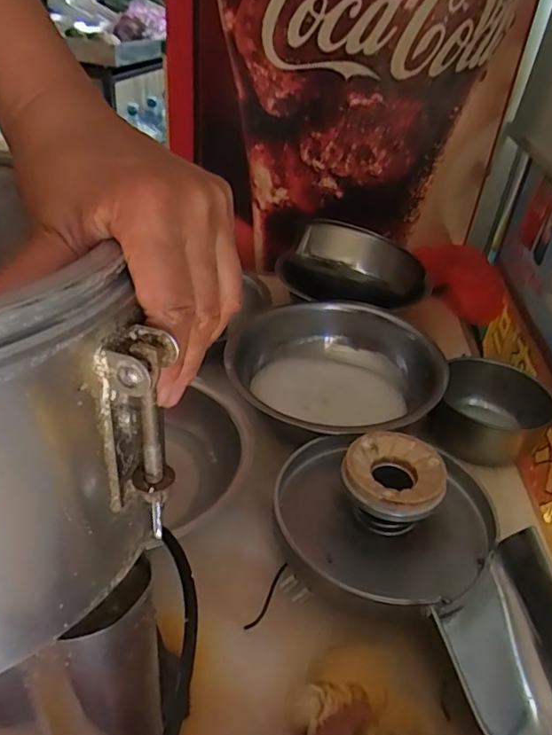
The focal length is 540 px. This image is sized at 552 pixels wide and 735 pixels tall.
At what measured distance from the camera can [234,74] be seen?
1073mm

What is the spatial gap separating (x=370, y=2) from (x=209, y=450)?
2.882 feet

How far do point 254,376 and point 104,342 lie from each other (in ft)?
2.123

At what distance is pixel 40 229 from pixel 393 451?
1.477 feet

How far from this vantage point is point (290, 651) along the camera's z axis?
518 millimetres

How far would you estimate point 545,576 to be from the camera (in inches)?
21.83

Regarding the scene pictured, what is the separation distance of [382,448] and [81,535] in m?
0.409

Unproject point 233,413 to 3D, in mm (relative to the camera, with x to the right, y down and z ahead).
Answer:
(-54, 61, 700)

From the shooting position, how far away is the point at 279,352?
0.874 metres

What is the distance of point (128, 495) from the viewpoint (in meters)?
0.241

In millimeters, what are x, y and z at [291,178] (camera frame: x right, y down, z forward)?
(33, -391, 1147)

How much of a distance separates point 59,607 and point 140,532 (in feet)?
0.165

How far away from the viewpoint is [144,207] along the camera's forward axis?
20.3 centimetres

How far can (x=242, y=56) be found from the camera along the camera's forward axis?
104.3 centimetres

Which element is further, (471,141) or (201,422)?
(471,141)

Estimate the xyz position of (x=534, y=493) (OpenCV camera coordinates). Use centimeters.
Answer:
(39.9, 19.5, 80.6)

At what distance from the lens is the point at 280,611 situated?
542 millimetres

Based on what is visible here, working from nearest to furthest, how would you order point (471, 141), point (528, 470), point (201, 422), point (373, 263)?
point (201, 422) → point (528, 470) → point (373, 263) → point (471, 141)

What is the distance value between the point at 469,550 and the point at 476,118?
2.826ft

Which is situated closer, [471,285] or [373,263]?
[373,263]

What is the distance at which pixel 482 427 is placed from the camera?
722 millimetres

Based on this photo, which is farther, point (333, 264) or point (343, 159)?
point (343, 159)

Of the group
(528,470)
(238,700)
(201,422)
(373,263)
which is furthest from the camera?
(373,263)
